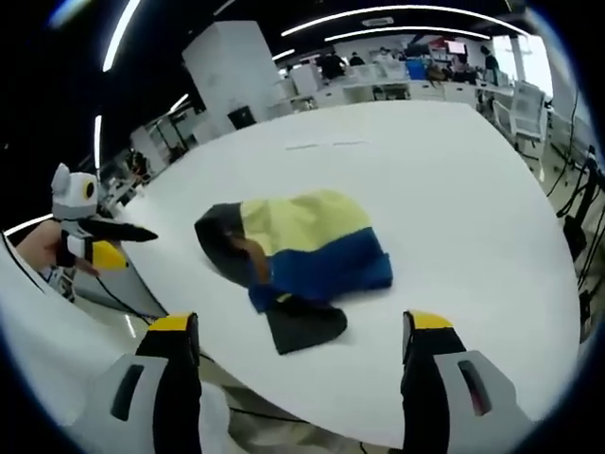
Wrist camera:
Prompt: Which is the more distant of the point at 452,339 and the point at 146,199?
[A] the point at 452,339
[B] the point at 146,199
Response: B

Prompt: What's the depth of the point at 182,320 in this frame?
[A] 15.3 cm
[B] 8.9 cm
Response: B

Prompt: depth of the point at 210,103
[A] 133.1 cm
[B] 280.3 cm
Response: B

